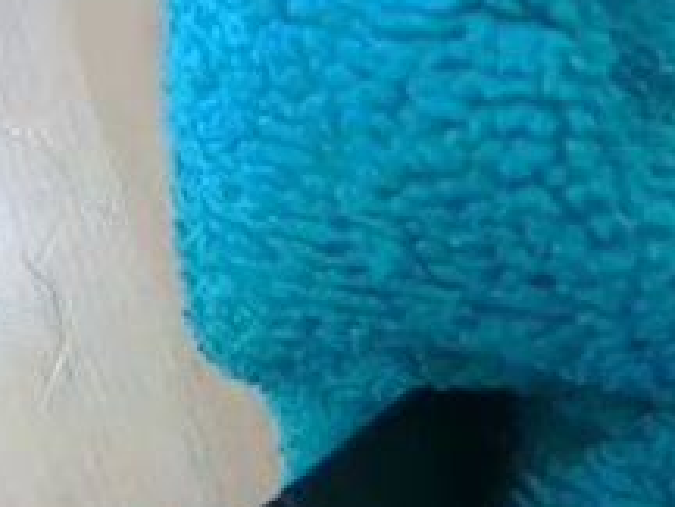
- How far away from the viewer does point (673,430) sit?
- 92 mm
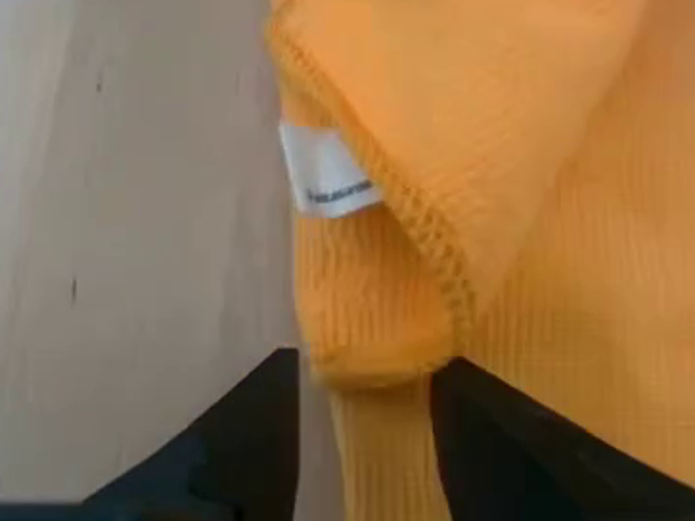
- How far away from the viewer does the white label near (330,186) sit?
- 107 mm
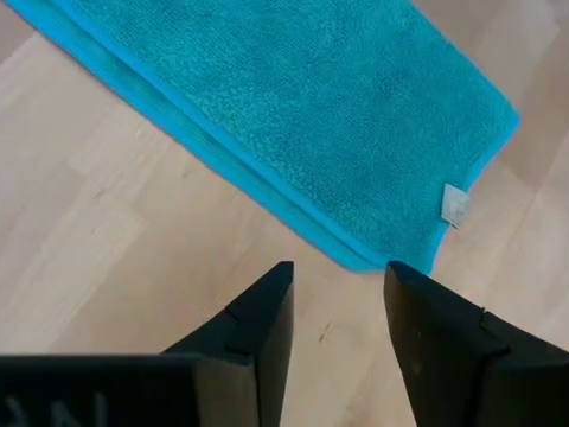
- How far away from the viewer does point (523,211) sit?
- 250 mm
